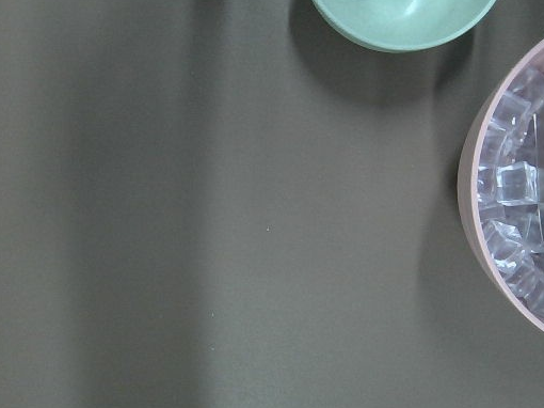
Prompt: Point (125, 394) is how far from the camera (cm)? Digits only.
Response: 36

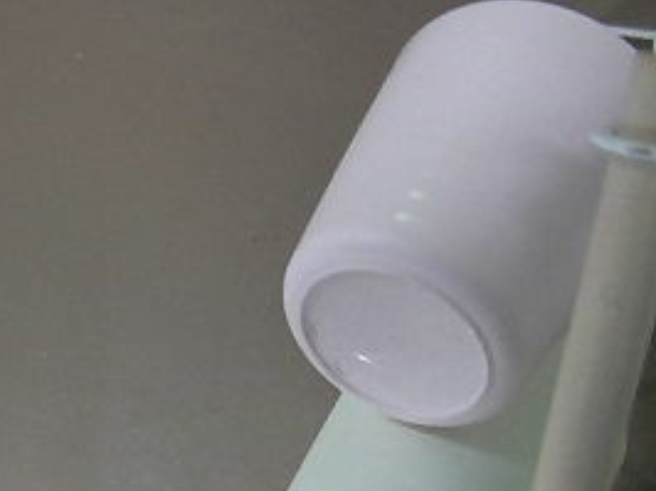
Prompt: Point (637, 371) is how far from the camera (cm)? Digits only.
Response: 21

